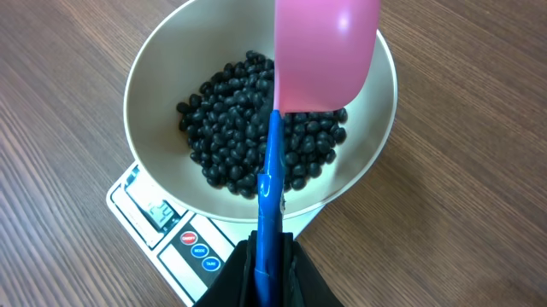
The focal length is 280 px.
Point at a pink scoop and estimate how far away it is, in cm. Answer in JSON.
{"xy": [326, 28], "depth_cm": 9.8}
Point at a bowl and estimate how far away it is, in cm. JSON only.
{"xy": [214, 29], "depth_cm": 21.6}
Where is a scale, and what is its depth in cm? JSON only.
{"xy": [186, 242], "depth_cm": 22.9}
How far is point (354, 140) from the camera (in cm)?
19.9
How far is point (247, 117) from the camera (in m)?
0.21
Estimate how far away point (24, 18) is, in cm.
36.0
